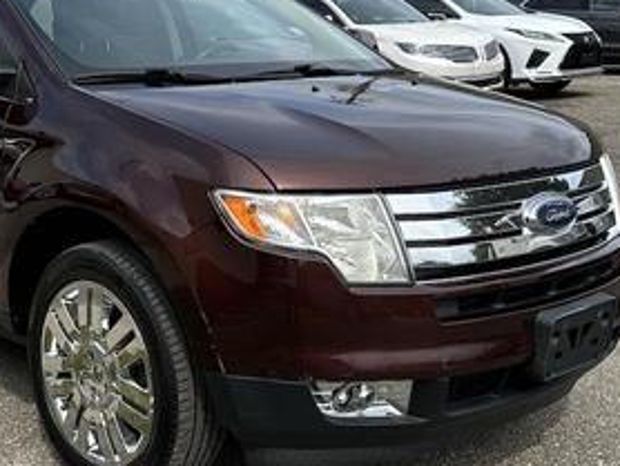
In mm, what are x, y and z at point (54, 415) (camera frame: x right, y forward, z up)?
(-831, 3595, -597)

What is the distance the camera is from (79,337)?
3462 mm

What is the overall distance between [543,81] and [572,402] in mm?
11520

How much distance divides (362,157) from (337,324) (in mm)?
473

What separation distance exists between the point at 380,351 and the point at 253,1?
7.41 ft

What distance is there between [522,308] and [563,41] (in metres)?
12.8

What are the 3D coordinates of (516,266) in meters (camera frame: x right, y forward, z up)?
(0.57, 3.22, -0.09)

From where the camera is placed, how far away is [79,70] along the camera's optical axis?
371cm

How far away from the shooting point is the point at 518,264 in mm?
3232

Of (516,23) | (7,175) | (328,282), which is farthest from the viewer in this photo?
(516,23)

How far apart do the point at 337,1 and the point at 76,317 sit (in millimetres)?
12129

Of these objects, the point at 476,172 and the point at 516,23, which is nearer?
the point at 476,172

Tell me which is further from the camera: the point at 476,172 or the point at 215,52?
the point at 215,52

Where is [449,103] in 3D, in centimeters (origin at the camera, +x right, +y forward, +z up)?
(45, 377, 42)

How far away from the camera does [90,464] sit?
3.46 m

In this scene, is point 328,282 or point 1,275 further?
point 1,275

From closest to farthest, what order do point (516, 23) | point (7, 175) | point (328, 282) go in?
point (328, 282) < point (7, 175) < point (516, 23)

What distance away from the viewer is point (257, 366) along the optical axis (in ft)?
9.88

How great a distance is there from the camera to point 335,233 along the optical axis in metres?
2.99

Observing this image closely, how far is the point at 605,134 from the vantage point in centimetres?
1234

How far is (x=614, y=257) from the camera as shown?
11.9 ft

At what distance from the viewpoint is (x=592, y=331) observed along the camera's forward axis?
11.2 ft

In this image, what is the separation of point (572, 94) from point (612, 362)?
12366 mm
